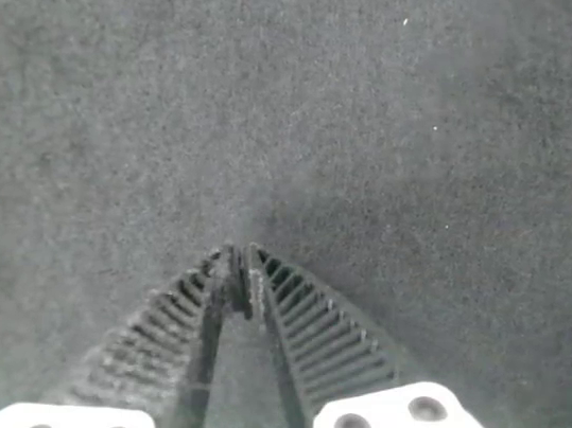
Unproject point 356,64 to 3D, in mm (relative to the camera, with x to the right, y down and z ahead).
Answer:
(19, -42, 133)

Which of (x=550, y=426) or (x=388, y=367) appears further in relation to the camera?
(x=550, y=426)

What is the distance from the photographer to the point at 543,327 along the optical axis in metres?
0.138

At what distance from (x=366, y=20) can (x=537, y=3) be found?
48mm

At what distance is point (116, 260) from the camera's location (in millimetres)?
133

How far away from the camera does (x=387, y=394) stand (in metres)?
0.081

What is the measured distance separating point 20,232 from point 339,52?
0.330 ft

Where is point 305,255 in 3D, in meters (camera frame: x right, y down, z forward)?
(0.005, 0.012, 0.135)

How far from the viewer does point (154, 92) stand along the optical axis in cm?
13.1

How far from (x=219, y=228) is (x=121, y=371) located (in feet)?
0.178

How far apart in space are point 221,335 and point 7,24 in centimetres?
10.3

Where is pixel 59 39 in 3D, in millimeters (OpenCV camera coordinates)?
(-62, -48, 130)

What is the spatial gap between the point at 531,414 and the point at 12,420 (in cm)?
13.1

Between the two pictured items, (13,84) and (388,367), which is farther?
(13,84)

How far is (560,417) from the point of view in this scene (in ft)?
0.459

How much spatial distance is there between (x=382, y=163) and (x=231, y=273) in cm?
5.2

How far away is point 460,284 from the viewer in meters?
0.137

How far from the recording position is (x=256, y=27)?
0.131 metres

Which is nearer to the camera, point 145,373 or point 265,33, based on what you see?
point 145,373

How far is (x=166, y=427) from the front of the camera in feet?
0.251

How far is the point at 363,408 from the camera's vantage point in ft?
0.254
